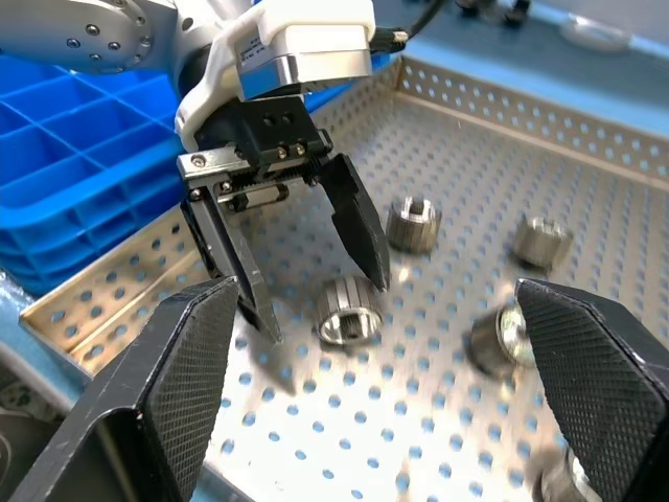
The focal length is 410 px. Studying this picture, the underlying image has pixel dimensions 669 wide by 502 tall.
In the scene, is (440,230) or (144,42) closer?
(144,42)

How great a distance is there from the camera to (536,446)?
0.190m

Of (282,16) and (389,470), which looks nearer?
(282,16)

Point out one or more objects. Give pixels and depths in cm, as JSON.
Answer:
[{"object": "roller", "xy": [349, 309], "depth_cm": 22.3}]

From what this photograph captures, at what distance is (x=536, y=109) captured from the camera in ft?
1.264

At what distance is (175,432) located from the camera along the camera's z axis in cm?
6.5

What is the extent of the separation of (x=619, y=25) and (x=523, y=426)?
2.302 feet

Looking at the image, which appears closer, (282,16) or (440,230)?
(282,16)

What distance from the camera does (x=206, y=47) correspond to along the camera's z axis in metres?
0.214

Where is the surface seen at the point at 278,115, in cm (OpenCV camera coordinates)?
(-2.4, -6.8, 20.5)

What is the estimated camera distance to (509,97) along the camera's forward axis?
1.288 ft

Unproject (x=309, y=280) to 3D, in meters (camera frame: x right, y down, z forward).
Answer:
(-0.010, 0.017, 0.248)

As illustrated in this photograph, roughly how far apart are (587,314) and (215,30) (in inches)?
8.44

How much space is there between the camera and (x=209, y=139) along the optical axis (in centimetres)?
21.0

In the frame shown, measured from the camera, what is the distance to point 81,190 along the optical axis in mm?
197

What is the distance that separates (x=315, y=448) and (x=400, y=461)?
0.126 ft

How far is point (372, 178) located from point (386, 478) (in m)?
0.218

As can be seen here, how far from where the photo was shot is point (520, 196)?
32.0cm
